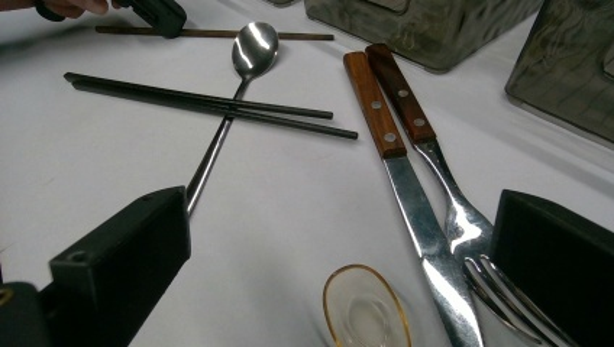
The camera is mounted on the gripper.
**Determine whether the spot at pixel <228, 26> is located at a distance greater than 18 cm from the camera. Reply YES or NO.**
YES.

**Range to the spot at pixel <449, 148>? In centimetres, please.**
About 16.8 cm.

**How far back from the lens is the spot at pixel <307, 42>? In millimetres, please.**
About 256 mm.

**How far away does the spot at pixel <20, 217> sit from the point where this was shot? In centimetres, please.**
About 17.4 cm.

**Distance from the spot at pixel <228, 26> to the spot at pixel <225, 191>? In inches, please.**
About 7.8 in.

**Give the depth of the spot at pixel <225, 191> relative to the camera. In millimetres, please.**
About 167 mm.

